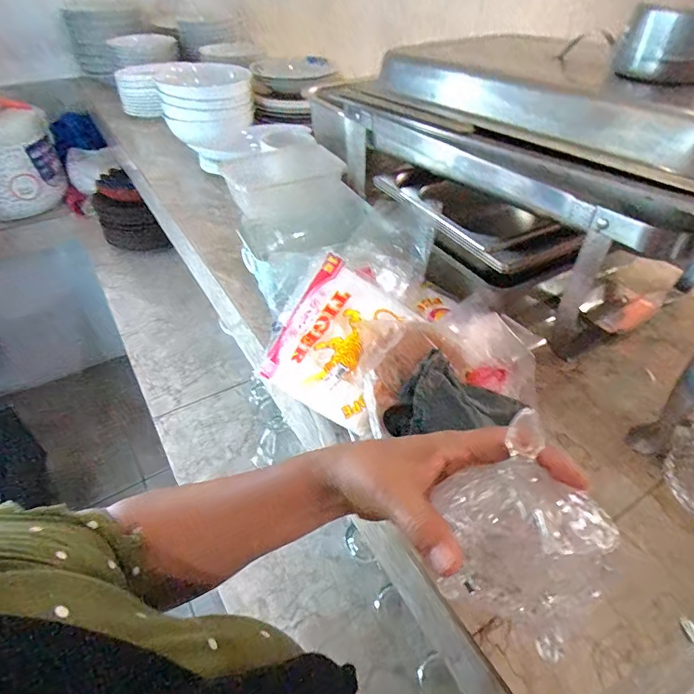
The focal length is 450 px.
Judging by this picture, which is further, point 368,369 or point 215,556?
point 368,369

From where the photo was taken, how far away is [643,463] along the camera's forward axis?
16.77 inches

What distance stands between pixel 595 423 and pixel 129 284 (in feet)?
3.638

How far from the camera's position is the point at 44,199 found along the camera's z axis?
4.516ft

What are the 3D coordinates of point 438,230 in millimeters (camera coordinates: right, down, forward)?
(109, -139, 535)

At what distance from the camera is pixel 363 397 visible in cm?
43.9

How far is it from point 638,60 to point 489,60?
30.8 cm

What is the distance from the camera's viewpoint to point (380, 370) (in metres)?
0.432

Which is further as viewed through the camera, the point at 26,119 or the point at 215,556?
the point at 26,119

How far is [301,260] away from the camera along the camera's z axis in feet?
1.726

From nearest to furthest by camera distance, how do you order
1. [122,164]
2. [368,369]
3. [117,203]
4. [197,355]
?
[368,369] → [197,355] → [117,203] → [122,164]

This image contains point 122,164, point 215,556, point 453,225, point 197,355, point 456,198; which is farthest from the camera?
point 122,164

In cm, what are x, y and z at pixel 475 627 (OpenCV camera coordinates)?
(9.4, 20.4, 32.8)

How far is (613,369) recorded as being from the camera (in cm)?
52.6

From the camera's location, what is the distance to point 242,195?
63.1cm

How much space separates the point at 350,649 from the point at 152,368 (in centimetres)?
64.2

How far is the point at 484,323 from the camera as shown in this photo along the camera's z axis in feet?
1.553

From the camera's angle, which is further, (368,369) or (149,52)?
(149,52)

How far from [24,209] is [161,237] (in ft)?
1.875

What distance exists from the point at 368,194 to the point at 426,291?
30.6cm

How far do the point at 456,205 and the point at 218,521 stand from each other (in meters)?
0.516

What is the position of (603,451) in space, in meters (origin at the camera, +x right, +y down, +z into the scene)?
(0.248, 0.101, 0.435)

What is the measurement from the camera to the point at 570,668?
0.313 m
